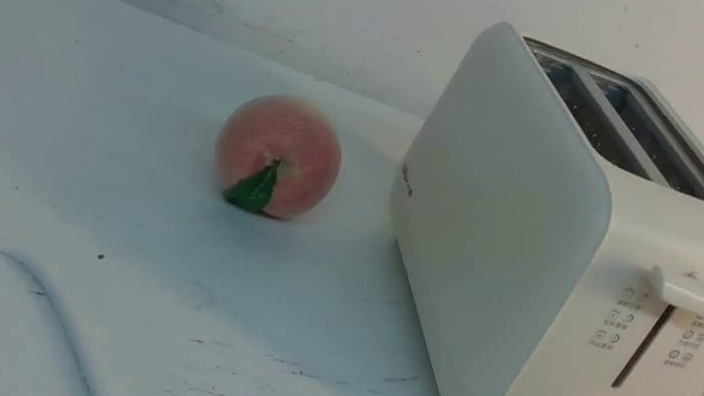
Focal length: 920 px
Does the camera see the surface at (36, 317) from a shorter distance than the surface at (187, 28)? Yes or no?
Yes.
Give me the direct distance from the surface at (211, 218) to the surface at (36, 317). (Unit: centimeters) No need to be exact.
Approx. 15cm.
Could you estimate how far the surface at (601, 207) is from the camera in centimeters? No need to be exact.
Approx. 41cm.
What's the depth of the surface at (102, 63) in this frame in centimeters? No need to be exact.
Approx. 64cm.
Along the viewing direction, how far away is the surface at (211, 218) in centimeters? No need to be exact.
Approx. 55cm.
